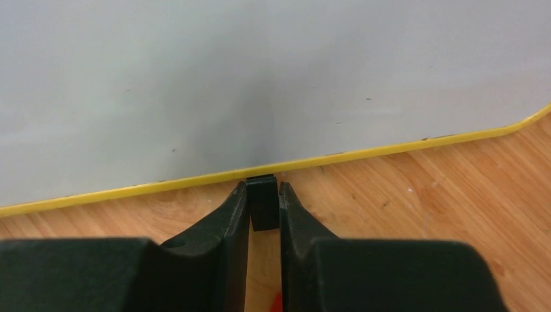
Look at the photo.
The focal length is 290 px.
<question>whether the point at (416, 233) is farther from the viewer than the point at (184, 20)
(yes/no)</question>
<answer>Yes.</answer>
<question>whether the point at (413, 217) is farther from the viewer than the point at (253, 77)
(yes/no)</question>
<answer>Yes.</answer>
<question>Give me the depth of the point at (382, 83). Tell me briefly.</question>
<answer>Measured from the camera, the point at (382, 83) is 13.0 cm away.</answer>
